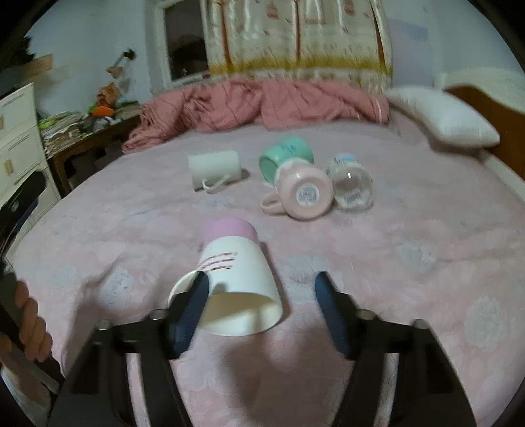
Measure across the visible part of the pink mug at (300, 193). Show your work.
Actual size ≈ 8.3 cm
Edge pixels: (290, 216), (314, 166)
Apparent size = sqrt((314 - 290)^2 + (216 - 166)^2) = 55 px
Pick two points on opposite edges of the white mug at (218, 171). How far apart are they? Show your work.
Actual size ≈ 10.8 cm
Edge pixels: (191, 175), (241, 168)
Apparent size = sqrt((241 - 191)^2 + (175 - 168)^2) = 50 px
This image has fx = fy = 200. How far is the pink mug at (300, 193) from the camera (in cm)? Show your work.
Depth = focal length * actual size / apparent size = 200 * 8.3 / 55 = 30.2 cm
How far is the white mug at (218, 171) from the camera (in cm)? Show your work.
Depth = focal length * actual size / apparent size = 200 * 10.8 / 50 = 43.2 cm
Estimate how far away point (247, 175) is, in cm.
47.8
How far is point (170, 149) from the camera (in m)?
0.80
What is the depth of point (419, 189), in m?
0.35
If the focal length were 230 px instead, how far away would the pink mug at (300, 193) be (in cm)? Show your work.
Depth = focal length * actual size / apparent size = 230 * 8.3 / 55 = 34.7 cm
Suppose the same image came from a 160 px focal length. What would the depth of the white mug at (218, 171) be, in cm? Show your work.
Depth = focal length * actual size / apparent size = 160 * 10.8 / 50 = 34.6 cm
